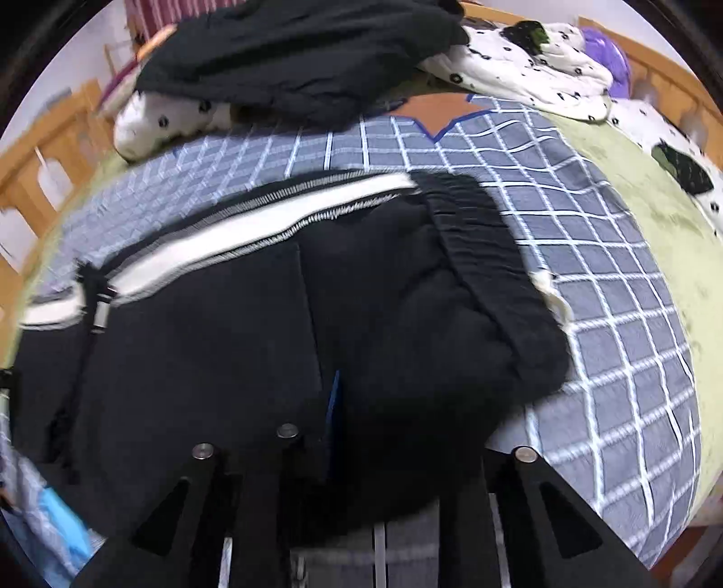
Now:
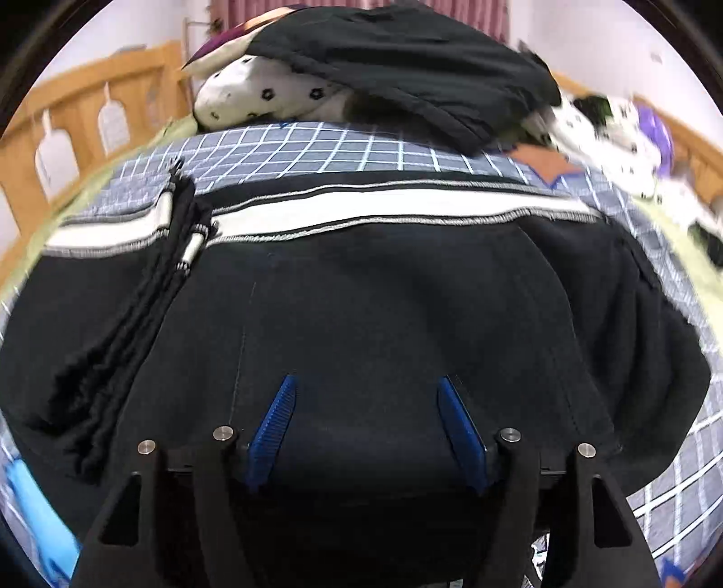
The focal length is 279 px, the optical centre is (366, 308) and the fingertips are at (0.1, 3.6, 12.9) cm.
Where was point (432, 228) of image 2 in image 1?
[225, 265]
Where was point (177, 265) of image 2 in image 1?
[92, 332]
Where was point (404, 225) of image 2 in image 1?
[203, 268]
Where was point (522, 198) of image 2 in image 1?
[315, 199]
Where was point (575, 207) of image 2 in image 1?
[375, 188]
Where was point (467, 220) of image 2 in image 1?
[253, 246]
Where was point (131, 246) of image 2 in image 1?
[72, 322]
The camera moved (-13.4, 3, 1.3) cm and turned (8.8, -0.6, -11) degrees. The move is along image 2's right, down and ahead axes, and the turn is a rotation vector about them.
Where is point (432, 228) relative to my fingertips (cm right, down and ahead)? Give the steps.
In image 1: (225, 265)
Lens distortion: too large to triangulate
Depth by eye ≈ 15.9 cm
Right of the camera ≈ 4.0 cm
Down from the camera ≈ -4.8 cm
Offset = (right, down, depth) - fingertips = (4.0, -4.8, 15.9) - (0.1, 3.6, 12.9) = (3.9, -8.4, 3.0) cm
Between the fingers? no
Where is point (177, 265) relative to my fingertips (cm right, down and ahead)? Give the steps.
In image 1: (92, 332)
Lens distortion: too large to triangulate
Depth by eye ≈ 14.5 cm
Right of the camera ≈ -11.9 cm
Down from the camera ≈ -2.7 cm
Offset = (right, down, depth) - fingertips = (-11.9, -2.7, 14.5) - (0.1, 3.6, 12.9) = (-12.0, -6.3, 1.6) cm
Between the fingers? no
